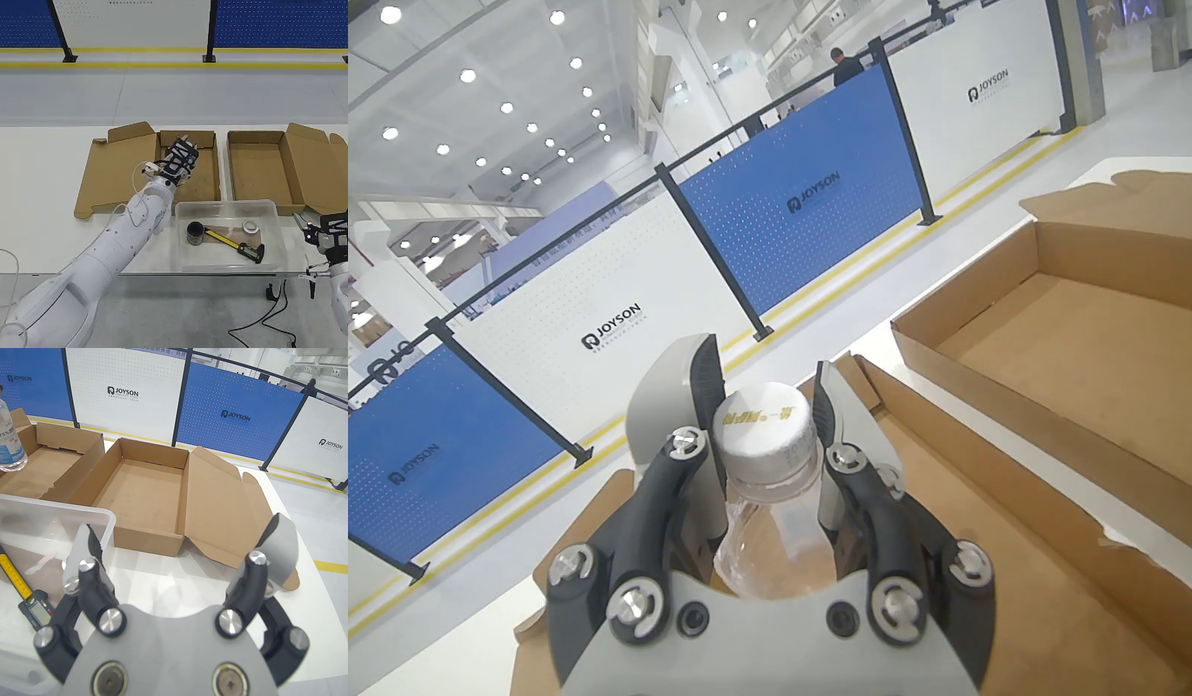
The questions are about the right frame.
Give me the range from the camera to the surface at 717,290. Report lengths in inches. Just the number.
89.6
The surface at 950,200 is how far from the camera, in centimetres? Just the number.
254.3
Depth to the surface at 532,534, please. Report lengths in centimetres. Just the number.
191.5
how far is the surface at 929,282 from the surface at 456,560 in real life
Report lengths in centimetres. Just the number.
333.3
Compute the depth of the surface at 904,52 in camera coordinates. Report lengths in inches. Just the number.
81.7
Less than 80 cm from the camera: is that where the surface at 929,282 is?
no
